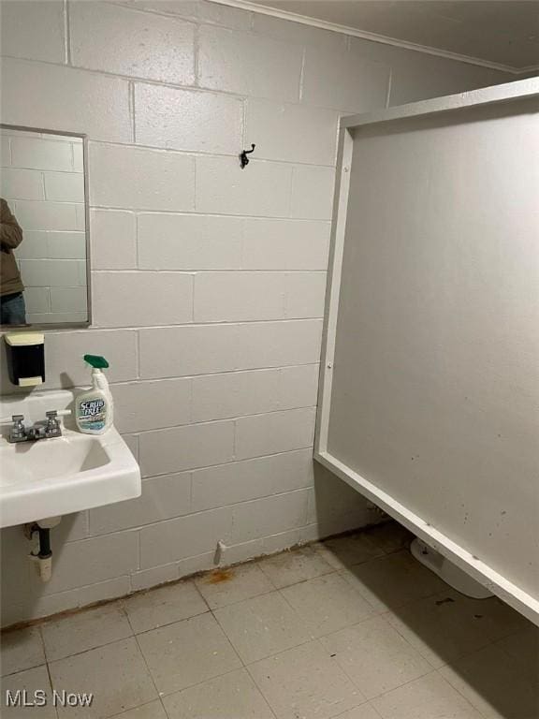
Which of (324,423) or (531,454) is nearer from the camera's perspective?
(531,454)

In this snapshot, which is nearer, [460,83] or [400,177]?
[400,177]

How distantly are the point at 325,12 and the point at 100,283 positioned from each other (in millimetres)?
1154

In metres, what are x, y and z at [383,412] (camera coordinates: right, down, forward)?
(0.42, 0.19, 1.88)

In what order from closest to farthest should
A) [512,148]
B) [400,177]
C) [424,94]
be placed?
1. [512,148]
2. [400,177]
3. [424,94]

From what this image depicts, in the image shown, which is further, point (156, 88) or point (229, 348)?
point (229, 348)

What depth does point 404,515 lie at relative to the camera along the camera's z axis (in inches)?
69.9

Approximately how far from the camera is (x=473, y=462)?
1.55 meters

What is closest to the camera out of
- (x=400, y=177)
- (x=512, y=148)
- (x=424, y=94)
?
(x=512, y=148)

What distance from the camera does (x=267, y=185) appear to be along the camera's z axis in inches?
72.1

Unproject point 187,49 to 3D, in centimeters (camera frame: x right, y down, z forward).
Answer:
(-26, -97, 159)

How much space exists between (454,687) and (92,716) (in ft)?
3.76

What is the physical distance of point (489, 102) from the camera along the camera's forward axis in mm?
1358

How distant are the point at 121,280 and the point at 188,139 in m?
0.51

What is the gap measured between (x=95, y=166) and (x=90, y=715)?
1.66m

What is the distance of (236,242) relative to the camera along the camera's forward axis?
1826 millimetres

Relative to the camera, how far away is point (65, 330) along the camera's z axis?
64.2 inches

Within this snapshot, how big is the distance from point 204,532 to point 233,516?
0.14 m

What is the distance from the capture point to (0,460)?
146 centimetres

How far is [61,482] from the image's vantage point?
1277mm

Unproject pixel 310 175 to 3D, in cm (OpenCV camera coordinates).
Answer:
(15, -69, 190)

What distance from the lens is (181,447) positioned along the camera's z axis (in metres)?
1.94

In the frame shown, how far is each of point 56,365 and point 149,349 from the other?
304 mm
